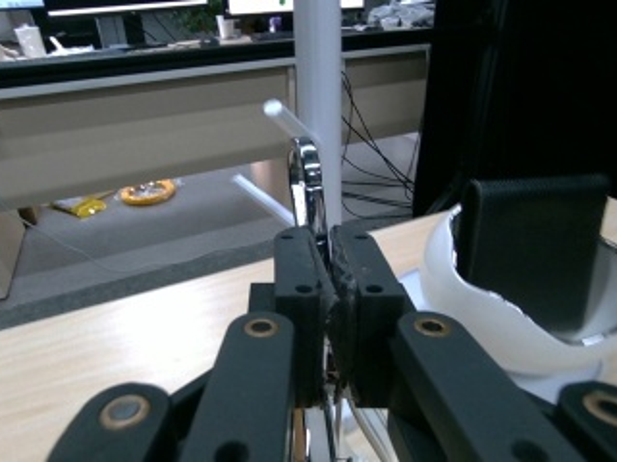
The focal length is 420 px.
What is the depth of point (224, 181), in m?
2.409
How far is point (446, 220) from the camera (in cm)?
30.2
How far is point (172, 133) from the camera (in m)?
1.356
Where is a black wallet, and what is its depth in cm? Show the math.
Location: (529, 218)
Edges: (456, 234), (594, 256)
Apparent size = √((594 − 456)² + (256 − 234)²) = 140 px
True size ≈ 9.7 cm
Distance = focal length × true size ÷ apparent size = 420 × 9.7 ÷ 140 = 29.1 cm
